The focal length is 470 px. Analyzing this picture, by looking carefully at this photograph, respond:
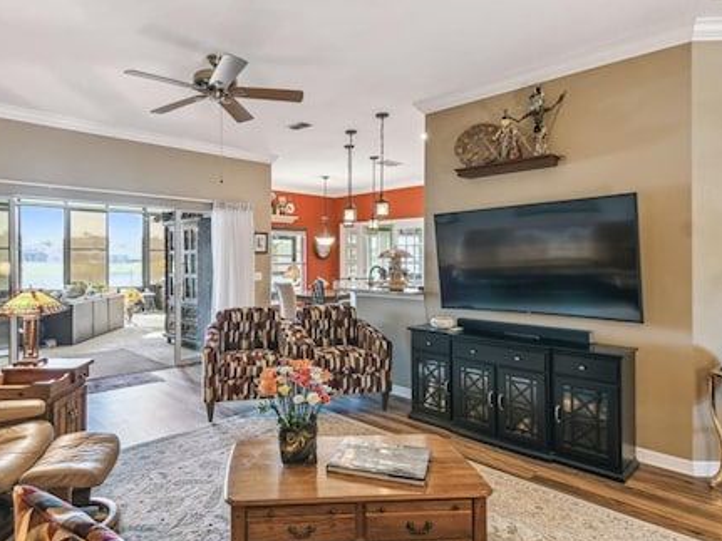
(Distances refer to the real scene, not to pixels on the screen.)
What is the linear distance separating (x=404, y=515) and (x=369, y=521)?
0.15 m

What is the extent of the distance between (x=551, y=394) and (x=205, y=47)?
11.4ft

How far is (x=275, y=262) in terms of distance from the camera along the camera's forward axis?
10065 mm

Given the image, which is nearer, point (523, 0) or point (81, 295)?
point (523, 0)

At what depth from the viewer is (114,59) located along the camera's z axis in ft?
10.8

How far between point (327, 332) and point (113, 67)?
3.09m

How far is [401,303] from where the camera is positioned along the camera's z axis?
503 cm

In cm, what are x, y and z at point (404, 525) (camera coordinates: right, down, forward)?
(16, 103, 196)

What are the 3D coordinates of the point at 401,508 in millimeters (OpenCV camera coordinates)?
(151, 968, 1966)

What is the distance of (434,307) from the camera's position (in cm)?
469

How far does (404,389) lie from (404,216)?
513 centimetres

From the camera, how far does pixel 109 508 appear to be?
2252 mm

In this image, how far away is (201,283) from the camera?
6469 millimetres

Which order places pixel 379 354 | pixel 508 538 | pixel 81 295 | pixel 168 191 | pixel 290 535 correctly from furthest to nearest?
pixel 81 295
pixel 168 191
pixel 379 354
pixel 508 538
pixel 290 535

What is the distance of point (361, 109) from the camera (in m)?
4.77

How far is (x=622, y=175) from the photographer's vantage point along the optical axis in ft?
11.9

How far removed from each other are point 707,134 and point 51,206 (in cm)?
942

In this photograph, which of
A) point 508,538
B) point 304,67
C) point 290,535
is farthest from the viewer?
point 304,67

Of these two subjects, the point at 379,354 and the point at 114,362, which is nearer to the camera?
the point at 379,354

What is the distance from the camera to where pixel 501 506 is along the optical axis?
2.83 meters

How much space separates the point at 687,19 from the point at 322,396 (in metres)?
3.27

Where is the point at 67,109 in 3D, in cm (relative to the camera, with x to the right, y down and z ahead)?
(-295, -162, 435)
